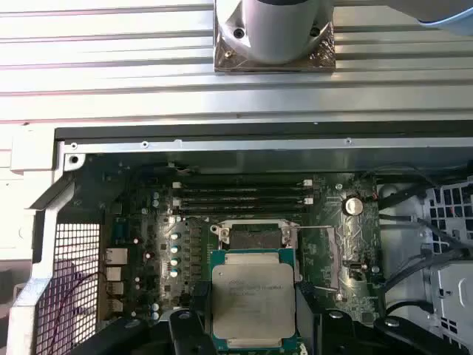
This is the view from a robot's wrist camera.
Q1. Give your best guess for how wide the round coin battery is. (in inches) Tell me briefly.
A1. Somewhere near 0.9 in.

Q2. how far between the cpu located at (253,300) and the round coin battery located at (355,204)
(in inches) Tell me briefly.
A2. Around 8.9 in, point to point.

